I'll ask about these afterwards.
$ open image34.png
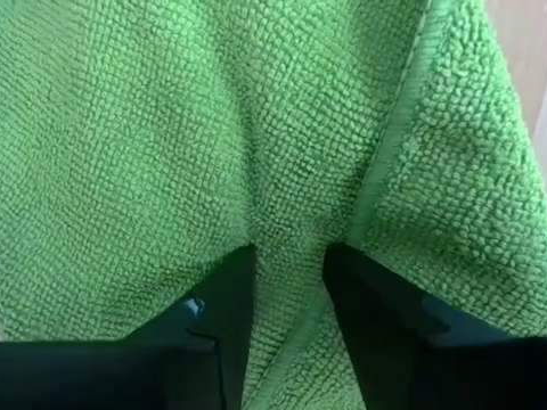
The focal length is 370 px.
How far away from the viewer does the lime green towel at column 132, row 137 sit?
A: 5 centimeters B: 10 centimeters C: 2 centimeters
B
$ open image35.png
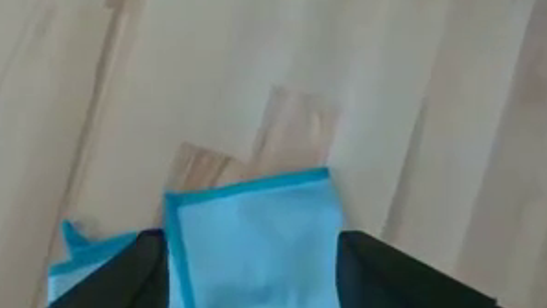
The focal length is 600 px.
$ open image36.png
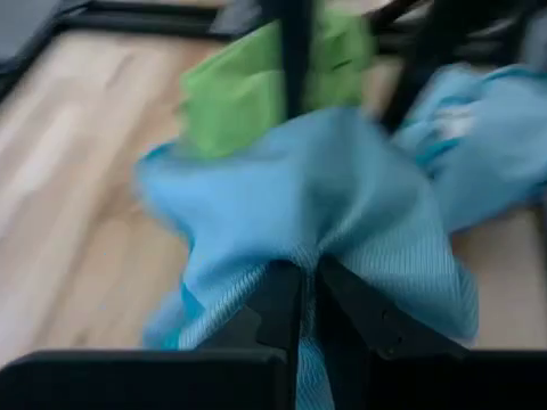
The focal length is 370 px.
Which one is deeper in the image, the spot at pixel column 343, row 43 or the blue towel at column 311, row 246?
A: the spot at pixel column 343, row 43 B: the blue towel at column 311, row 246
A
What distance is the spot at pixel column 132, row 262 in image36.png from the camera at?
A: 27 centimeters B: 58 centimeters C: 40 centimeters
C
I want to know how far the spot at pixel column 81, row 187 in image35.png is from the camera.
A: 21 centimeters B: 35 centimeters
B
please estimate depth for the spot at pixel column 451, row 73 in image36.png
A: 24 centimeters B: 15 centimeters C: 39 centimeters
C
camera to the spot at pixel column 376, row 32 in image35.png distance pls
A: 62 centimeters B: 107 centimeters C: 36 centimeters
C
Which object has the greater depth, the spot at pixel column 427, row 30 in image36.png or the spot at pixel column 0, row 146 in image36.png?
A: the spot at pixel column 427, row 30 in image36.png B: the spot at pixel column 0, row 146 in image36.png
B
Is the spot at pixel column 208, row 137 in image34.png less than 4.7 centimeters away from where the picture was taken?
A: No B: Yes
A
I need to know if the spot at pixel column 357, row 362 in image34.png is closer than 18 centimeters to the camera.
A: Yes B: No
A
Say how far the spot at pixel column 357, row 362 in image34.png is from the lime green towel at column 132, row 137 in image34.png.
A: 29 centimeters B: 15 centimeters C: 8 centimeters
C
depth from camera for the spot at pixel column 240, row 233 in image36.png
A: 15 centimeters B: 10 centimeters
B
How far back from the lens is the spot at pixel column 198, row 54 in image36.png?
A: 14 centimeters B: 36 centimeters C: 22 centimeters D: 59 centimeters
D
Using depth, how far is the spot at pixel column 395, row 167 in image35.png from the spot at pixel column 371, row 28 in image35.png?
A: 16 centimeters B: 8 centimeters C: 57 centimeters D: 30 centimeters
B
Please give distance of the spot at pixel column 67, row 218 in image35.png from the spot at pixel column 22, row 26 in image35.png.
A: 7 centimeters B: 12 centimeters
B
